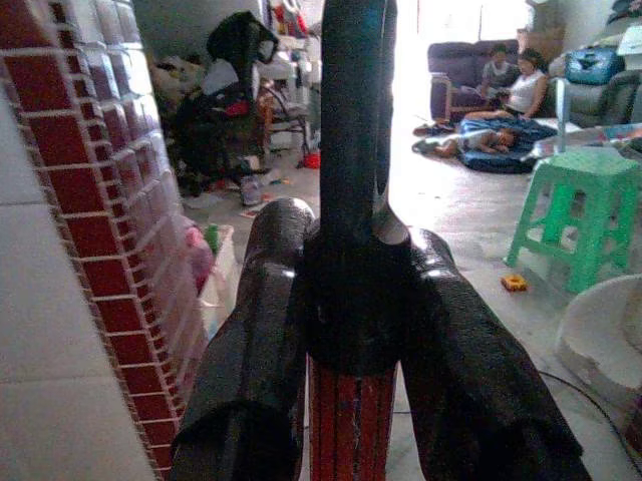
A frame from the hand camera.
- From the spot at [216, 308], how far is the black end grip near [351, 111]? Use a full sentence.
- The estimated distance from the black end grip near [351, 111] to the spot at [216, 308] is 88.2 cm.
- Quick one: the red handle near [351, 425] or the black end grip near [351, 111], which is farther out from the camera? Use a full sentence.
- Of the black end grip near [351, 111] and the red handle near [351, 425], the one sitting further away is the red handle.
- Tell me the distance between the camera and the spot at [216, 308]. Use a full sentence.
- The spot at [216, 308] lies at roughly 89.7 cm from the camera.
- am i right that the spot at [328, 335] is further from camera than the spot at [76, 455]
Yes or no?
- no
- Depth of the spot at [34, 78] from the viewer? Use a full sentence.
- The spot at [34, 78] appears at a camera distance of 35.0 cm.
